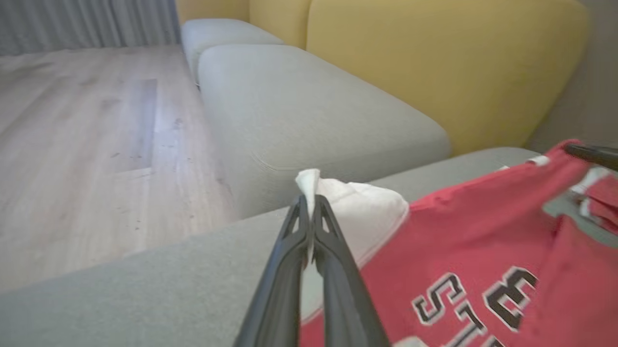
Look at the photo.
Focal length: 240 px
### What's the depth to pixel column 344, row 39? Roughly is fine. Spell it out.
one hundred three centimetres

### What's the depth to the yellow backrest near column 434, row 62? Roughly is fine. Spell it out.
sixty-eight centimetres

### What's the depth to pixel column 152, row 15? Roughly is fine. Spell it out.
two hundred forty-nine centimetres

### What's the depth to the wooden floor near column 72, row 144? Roughly is fine. Spell it out.
one hundred two centimetres

### What's the depth to pixel column 275, row 156? Roughly is fine. Spell it out.
forty-seven centimetres

### What's the depth to pixel column 121, row 76? Roughly is fine. Spell it out.
one hundred seventy-six centimetres

### How far into the scene is pixel column 235, row 319, counting from the camera? Roughly is fine. Spell it out.
twenty centimetres

### What's the z-distance of pixel column 184, row 32 from the camera? Roughly is fine. Spell it out.
one hundred seventy-five centimetres

